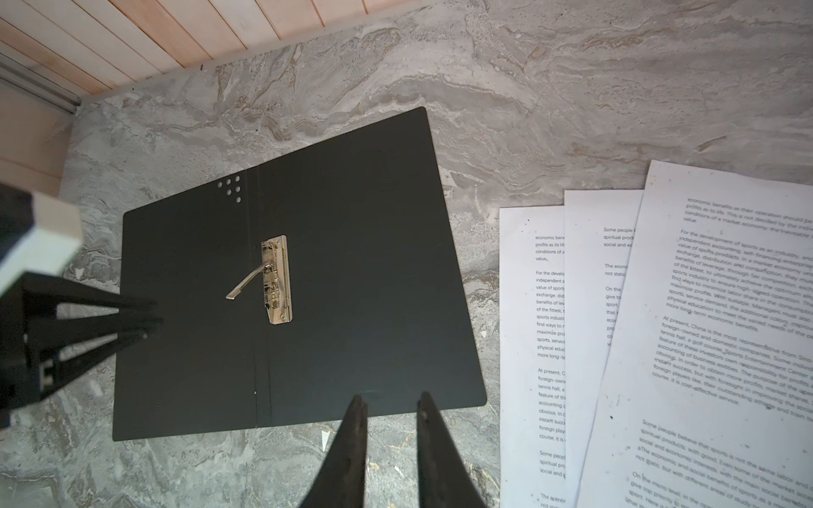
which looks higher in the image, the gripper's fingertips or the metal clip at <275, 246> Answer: the metal clip at <275, 246>
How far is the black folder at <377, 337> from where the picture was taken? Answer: ~30.4 centimetres
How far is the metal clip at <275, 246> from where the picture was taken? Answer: ~35.9 centimetres
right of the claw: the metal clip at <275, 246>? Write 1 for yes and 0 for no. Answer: 0
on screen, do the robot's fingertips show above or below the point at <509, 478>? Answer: above
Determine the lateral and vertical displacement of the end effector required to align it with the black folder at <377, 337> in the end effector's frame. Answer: left 0.9 centimetres; down 12.9 centimetres
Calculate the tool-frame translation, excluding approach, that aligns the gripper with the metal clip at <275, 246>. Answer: left 13.8 centimetres; down 7.1 centimetres
